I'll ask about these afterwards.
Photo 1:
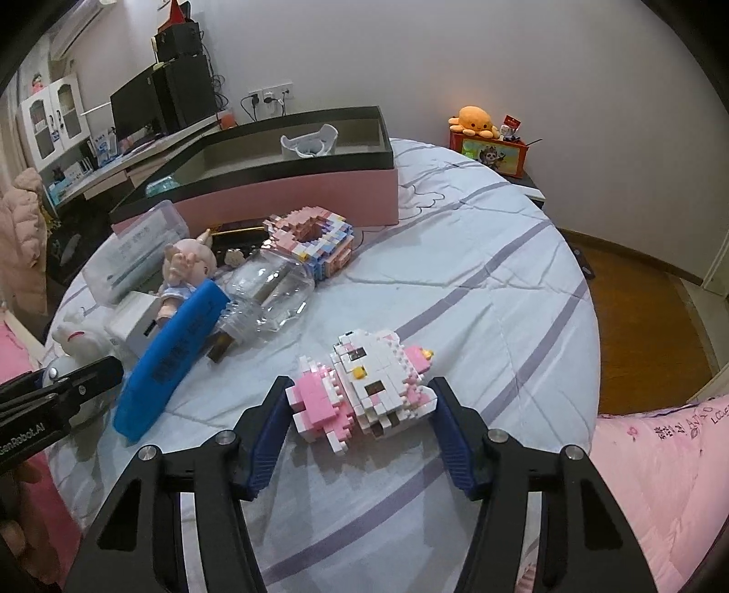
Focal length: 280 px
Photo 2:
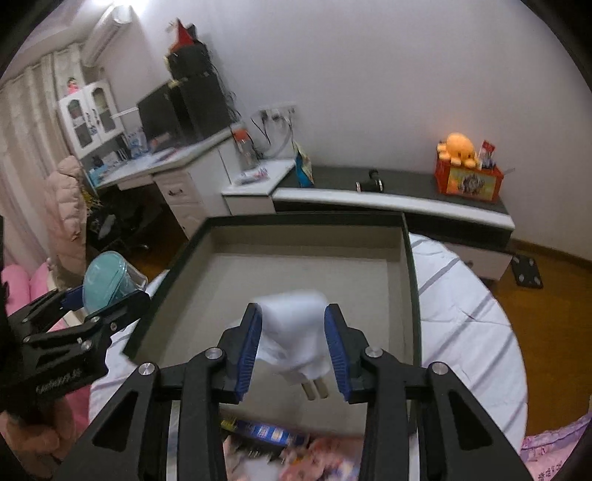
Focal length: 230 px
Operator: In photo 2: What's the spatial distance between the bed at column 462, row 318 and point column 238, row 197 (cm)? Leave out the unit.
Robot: 112.5
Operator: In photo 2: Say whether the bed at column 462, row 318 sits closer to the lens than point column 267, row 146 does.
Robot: Yes
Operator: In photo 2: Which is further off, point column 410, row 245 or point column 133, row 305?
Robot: point column 410, row 245
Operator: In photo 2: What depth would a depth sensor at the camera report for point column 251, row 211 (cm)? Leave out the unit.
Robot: 119.2
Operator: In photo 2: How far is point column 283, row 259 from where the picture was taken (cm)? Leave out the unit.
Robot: 30.6
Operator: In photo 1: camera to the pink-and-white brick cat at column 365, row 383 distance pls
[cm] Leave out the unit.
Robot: 9.8
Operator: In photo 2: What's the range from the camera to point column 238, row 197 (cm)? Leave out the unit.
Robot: 114.6
